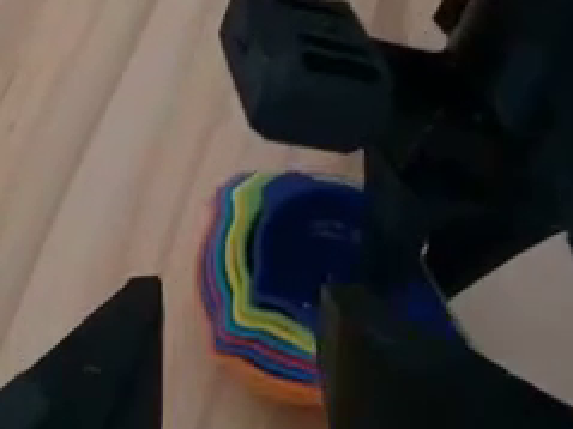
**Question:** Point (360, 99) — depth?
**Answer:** ~19.0 centimetres.

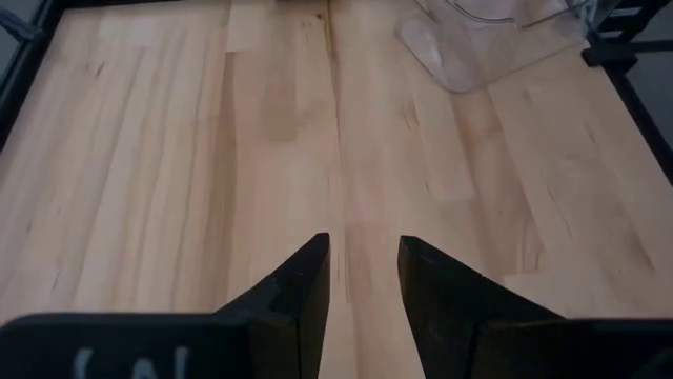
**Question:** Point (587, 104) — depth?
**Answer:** ~39.6 centimetres.

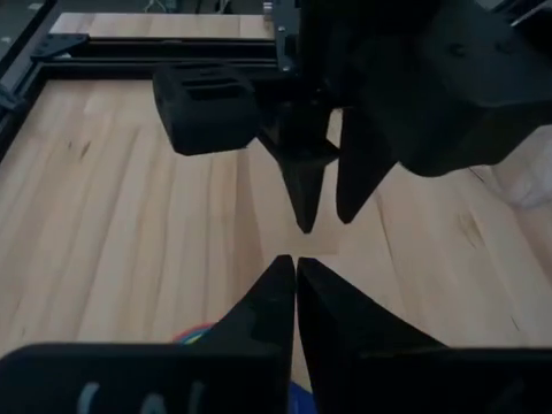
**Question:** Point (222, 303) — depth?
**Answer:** ~29.9 centimetres.

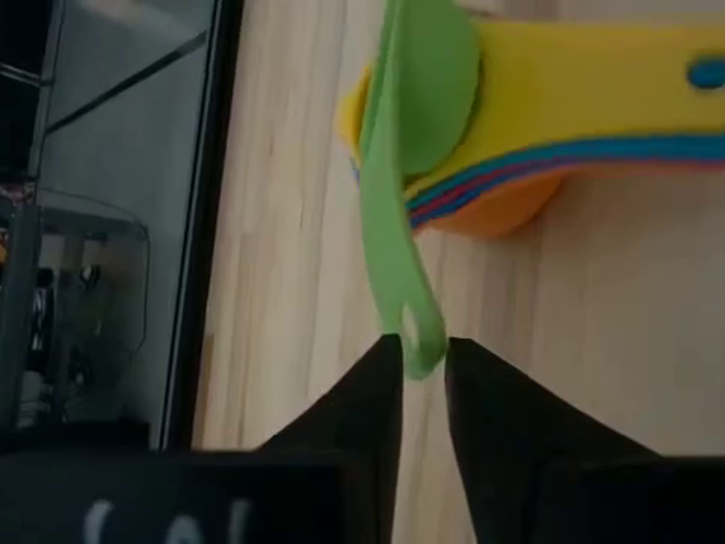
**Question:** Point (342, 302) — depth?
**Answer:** ~28.8 centimetres.

